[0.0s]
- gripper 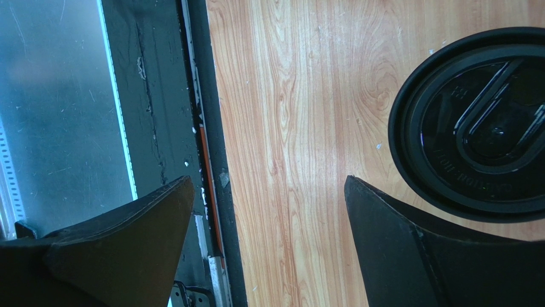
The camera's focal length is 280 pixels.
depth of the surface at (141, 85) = 34.3 centimetres
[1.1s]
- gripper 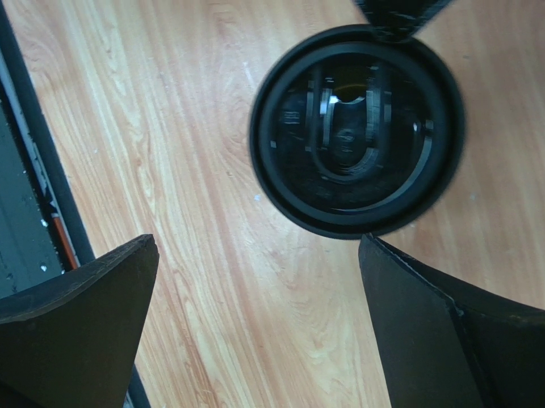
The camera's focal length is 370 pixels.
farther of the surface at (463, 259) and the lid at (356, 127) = the surface at (463, 259)
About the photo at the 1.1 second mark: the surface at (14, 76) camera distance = 30.2 centimetres
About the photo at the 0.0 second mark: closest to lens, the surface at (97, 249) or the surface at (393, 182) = the surface at (97, 249)
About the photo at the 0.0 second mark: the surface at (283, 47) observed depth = 26.0 centimetres
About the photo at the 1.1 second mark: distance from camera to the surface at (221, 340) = 30.0 centimetres
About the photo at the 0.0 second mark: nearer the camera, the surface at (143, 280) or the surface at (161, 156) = the surface at (143, 280)
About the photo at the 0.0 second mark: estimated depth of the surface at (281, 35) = 25.8 centimetres
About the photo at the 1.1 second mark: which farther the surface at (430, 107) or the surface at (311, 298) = the surface at (311, 298)
